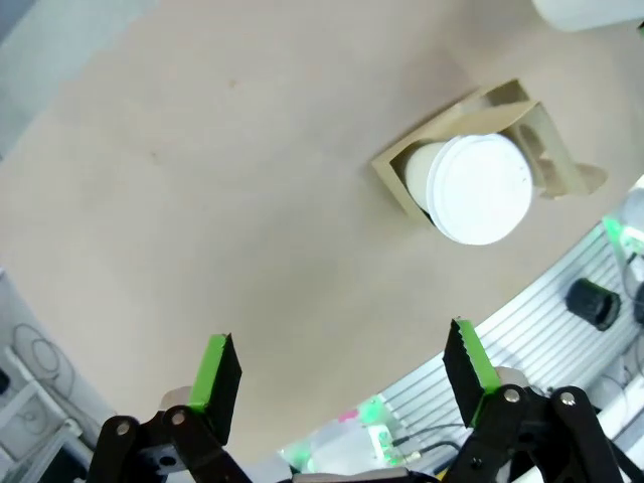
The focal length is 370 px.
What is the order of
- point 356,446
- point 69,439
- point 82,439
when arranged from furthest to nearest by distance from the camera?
point 82,439 → point 69,439 → point 356,446

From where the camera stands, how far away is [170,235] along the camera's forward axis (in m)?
0.426

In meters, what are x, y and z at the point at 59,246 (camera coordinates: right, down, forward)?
(-0.366, -0.001, 0.418)

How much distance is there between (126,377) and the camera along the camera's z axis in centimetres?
46.7

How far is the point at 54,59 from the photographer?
1100 mm

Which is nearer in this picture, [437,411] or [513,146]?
[513,146]

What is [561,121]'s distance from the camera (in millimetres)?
419

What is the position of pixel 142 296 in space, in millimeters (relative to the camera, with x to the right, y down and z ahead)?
(-237, 65, 441)

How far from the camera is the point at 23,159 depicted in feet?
1.262

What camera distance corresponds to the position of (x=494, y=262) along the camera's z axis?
460mm

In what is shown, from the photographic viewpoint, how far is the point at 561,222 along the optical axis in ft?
1.489

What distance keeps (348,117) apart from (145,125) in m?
0.247

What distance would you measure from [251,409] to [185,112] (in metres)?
0.410

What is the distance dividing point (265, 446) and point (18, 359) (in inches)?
73.12

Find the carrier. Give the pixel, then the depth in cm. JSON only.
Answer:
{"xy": [552, 151], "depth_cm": 22.3}

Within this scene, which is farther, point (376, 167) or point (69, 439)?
point (69, 439)

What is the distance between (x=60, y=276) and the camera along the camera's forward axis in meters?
0.428

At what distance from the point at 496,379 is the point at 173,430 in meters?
0.095
